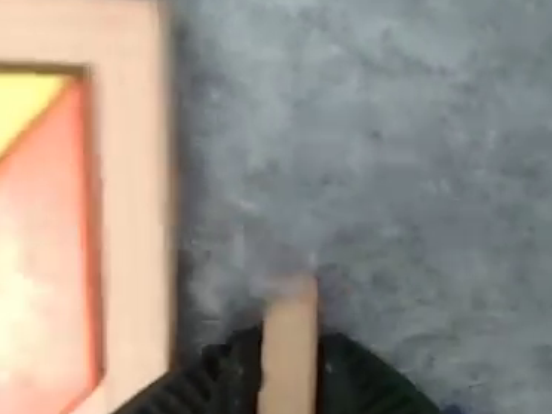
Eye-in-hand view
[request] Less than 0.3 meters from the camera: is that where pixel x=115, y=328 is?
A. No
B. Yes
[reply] B
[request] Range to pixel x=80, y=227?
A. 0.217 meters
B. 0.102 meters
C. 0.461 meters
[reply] B
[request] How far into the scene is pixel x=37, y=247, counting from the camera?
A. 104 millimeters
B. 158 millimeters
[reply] A
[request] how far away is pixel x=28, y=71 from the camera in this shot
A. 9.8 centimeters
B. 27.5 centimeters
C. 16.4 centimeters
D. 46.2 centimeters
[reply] A
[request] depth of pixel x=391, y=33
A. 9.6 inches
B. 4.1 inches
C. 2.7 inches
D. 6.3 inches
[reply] B
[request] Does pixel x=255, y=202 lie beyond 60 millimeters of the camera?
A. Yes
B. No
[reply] A
